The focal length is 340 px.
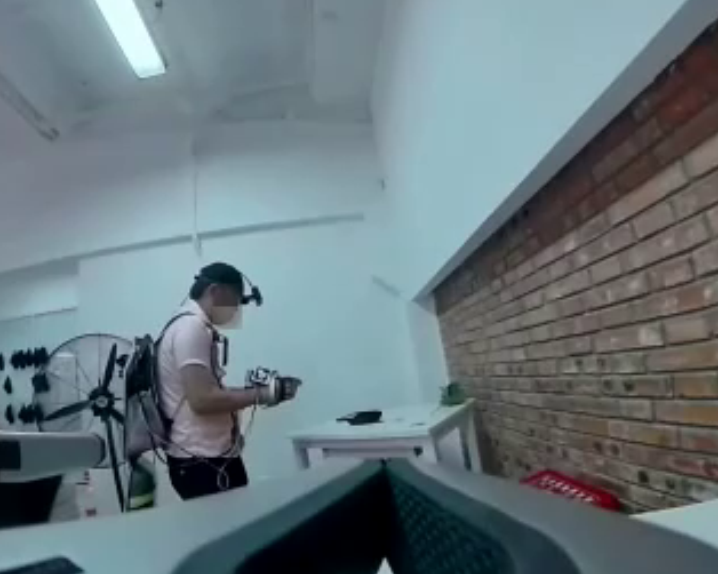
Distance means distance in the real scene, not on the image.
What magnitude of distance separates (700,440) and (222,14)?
118.20 inches

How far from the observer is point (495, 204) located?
100.2 centimetres

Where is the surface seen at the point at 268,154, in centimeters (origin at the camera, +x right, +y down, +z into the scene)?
(-72.9, -105.4, 263.1)

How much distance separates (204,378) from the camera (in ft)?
3.814

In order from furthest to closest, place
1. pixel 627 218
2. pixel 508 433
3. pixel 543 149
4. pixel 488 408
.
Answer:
pixel 488 408 > pixel 508 433 > pixel 543 149 > pixel 627 218

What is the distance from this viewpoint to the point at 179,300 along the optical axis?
2.323m

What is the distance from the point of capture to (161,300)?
7.600ft

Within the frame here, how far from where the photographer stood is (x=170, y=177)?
2.536m

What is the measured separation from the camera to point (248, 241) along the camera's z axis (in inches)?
96.29

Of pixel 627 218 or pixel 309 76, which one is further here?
pixel 309 76

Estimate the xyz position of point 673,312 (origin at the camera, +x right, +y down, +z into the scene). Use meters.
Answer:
(0.642, 0.050, 0.541)

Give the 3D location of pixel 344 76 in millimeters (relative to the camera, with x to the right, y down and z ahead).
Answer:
(-138, -1633, 2446)

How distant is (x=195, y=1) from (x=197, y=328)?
6.796ft

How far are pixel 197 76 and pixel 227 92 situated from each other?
0.283 m

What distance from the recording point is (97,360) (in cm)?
177.2

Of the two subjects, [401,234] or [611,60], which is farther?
[401,234]

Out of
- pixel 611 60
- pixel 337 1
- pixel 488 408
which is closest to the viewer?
pixel 611 60

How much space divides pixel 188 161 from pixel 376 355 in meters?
2.117

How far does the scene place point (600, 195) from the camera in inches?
28.24

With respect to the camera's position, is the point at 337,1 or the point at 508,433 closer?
the point at 508,433

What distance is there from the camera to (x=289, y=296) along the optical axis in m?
2.354

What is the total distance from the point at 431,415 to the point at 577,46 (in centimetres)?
143.8

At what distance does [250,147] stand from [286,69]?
681mm
